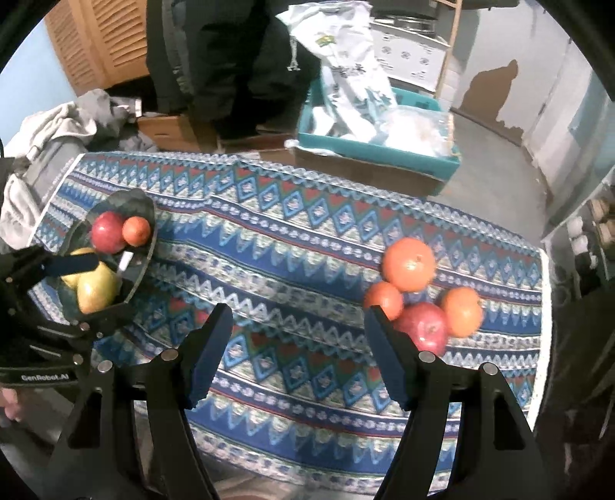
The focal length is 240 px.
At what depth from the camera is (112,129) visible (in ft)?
2.002

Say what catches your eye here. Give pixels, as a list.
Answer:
- slatted wooden door (100, 42)

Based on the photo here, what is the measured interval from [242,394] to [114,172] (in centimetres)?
50.2

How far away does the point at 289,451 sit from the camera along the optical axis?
18.7 cm

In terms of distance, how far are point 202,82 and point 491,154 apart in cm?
143.6

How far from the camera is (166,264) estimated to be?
28.2cm

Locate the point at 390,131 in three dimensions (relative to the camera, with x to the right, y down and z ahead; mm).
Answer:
(198, -249, 433)

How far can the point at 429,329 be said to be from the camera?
0.691ft

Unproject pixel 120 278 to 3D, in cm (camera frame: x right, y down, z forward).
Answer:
(-27.6, 4.6, 29.5)

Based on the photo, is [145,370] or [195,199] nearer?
[145,370]

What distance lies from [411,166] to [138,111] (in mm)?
1060

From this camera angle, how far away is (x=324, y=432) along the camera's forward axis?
0.202 meters

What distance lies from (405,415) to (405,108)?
1.732 ft

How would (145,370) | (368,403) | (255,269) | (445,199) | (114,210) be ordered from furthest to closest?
(445,199) > (114,210) > (255,269) > (368,403) > (145,370)

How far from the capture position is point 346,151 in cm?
43.7

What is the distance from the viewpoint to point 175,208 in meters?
0.347

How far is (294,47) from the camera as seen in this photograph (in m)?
0.343

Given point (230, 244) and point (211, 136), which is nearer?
point (230, 244)
